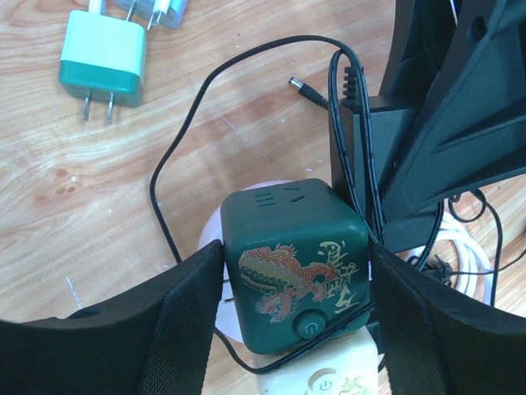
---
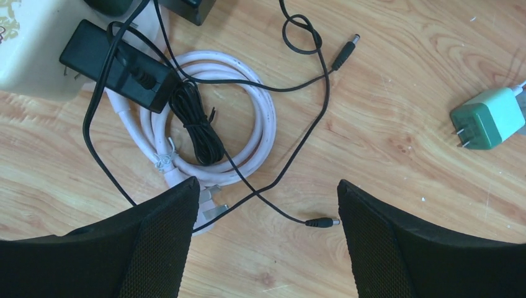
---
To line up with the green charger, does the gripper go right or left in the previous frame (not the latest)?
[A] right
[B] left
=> [B] left
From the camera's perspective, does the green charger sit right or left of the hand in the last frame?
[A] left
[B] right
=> [B] right
